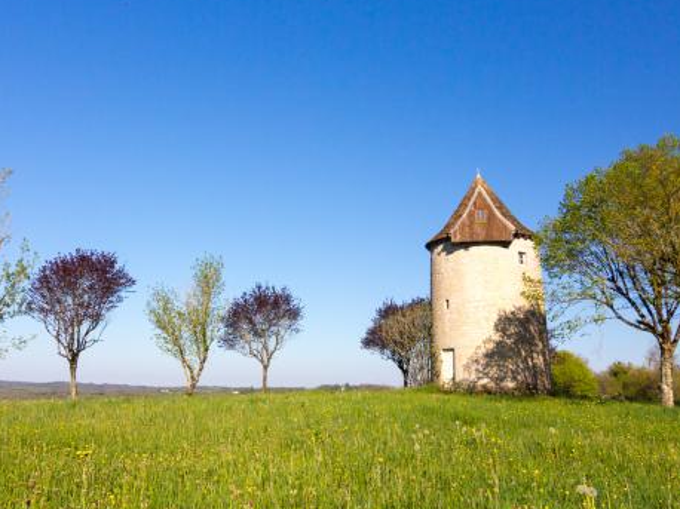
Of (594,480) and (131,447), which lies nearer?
(594,480)

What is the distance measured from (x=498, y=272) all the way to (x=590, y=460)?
26.8 metres

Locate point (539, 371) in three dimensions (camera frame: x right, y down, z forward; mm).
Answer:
(12692, 7578, 33307)

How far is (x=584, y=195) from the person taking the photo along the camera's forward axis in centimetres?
2681

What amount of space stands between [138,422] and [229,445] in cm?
445

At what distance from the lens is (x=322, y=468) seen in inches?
247

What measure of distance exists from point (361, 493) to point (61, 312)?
36943 mm

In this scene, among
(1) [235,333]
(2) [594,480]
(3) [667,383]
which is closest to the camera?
(2) [594,480]

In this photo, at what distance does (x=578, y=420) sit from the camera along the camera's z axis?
1407cm

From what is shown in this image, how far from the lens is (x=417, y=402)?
57.6ft

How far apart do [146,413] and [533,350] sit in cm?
2681

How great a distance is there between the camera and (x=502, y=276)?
33.6m

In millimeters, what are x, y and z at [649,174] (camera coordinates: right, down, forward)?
(13794, -3562, 23905)

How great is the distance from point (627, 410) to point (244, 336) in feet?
141

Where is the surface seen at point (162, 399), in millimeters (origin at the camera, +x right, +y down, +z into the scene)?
(-7477, 6136, 20395)

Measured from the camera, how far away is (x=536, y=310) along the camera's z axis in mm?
33553

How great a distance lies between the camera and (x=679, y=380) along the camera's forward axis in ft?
188

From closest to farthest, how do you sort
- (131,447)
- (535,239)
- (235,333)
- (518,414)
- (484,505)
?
1. (484,505)
2. (131,447)
3. (518,414)
4. (535,239)
5. (235,333)

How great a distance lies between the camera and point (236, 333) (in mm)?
56243

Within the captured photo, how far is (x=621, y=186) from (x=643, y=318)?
673 cm

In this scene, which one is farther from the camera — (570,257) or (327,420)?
(570,257)

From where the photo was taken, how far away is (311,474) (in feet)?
18.8

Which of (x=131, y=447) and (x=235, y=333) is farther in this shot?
(x=235, y=333)
